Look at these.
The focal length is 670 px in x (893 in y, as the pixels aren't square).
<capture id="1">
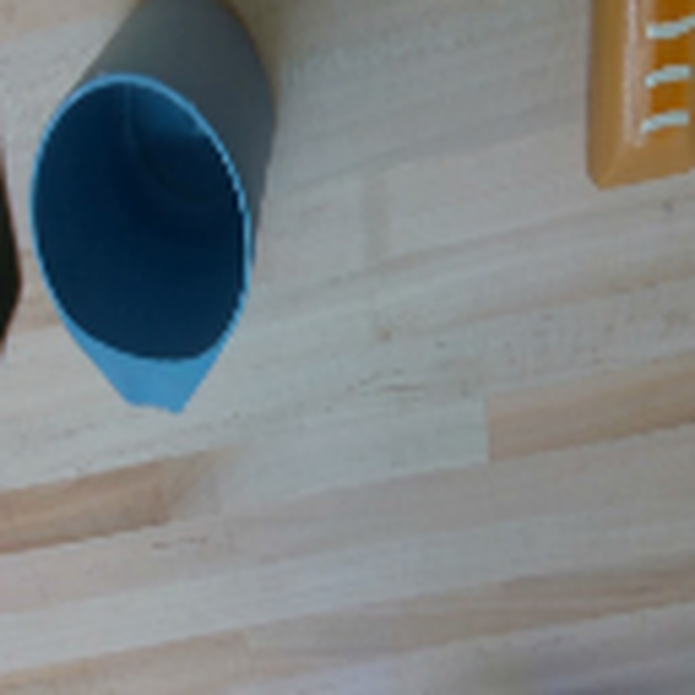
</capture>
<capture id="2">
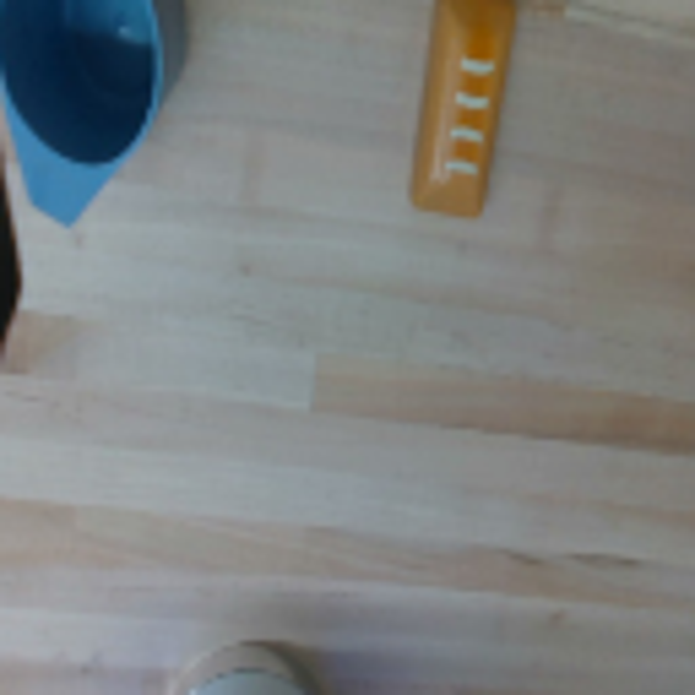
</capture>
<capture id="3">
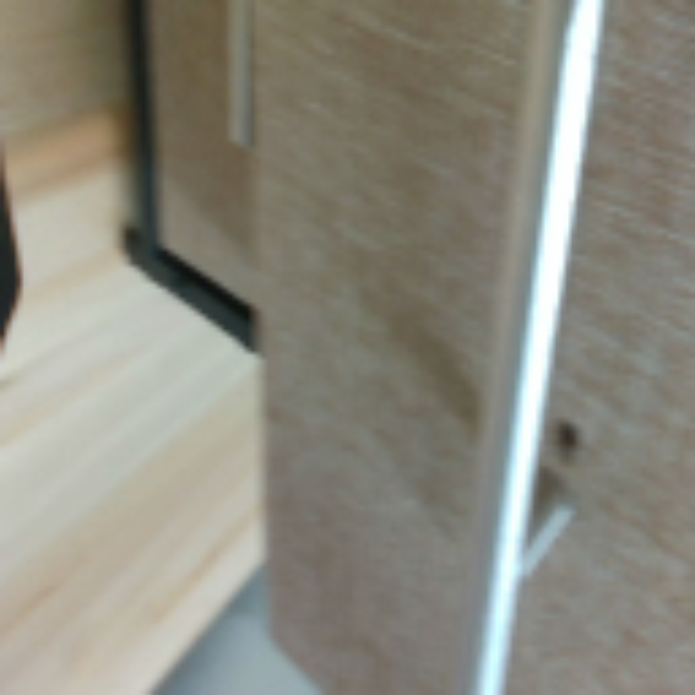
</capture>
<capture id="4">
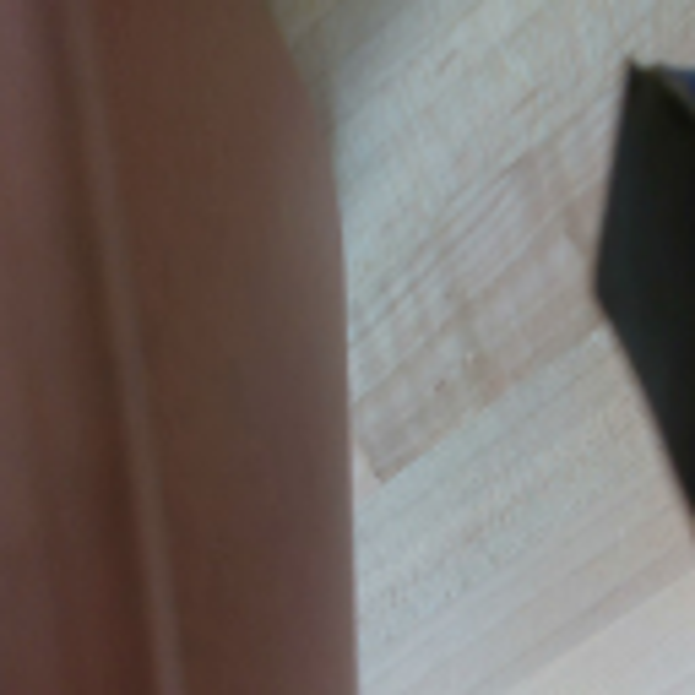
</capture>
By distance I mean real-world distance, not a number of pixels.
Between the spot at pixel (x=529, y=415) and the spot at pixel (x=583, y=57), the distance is 53mm.
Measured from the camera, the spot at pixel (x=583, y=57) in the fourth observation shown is 106mm away.
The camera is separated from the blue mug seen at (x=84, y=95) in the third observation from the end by 387mm.
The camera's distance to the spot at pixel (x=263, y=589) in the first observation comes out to 415mm.
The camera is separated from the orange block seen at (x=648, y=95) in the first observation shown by 293mm.
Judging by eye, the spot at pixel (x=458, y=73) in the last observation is 105mm from the camera.
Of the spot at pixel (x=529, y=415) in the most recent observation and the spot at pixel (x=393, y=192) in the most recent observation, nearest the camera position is the spot at pixel (x=393, y=192) in the most recent observation.
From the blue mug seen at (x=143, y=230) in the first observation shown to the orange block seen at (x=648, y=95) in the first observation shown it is 223mm.
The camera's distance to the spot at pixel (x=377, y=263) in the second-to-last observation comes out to 240mm.
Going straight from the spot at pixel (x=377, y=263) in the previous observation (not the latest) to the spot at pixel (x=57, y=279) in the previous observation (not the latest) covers 221mm.
